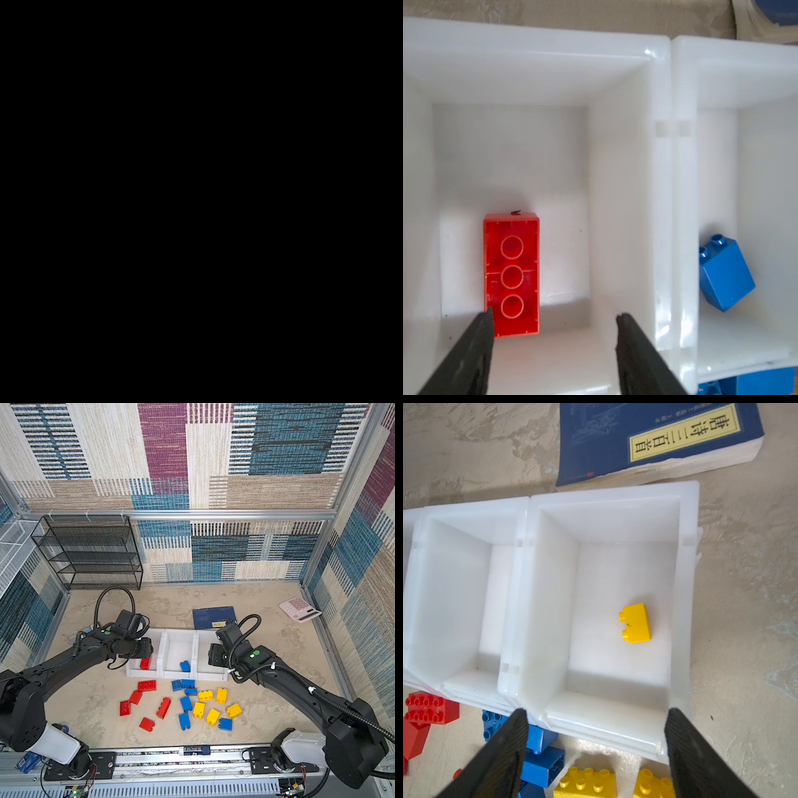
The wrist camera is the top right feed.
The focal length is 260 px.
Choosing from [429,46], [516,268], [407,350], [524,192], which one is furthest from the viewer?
[524,192]

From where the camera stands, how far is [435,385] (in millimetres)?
60

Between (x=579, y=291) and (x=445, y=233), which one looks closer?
(x=445, y=233)

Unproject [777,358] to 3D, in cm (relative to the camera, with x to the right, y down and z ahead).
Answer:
(10.8, 9.3, 19.4)

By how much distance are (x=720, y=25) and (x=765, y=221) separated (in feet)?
0.46

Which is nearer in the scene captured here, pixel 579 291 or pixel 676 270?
pixel 676 270

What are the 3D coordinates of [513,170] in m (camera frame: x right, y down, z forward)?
(-0.058, -0.017, 0.166)

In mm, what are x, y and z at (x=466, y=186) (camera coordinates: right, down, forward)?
(-86, -6, 157)

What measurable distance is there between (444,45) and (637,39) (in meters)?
0.07

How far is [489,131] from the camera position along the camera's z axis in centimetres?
15.9

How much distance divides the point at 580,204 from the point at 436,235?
9.3 centimetres

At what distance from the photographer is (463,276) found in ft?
0.53

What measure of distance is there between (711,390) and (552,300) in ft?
0.42

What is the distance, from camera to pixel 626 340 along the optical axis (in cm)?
8.8

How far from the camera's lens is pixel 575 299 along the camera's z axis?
0.19 m

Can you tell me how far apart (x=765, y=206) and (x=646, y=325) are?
137 mm

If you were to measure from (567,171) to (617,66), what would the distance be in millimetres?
82

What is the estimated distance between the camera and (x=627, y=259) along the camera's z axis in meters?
0.14

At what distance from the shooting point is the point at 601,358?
16.6 centimetres

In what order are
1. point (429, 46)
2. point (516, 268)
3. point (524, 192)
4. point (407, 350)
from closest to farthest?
point (429, 46)
point (407, 350)
point (516, 268)
point (524, 192)

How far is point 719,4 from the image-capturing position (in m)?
0.21

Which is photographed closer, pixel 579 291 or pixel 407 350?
pixel 407 350

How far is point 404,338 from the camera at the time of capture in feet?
0.33
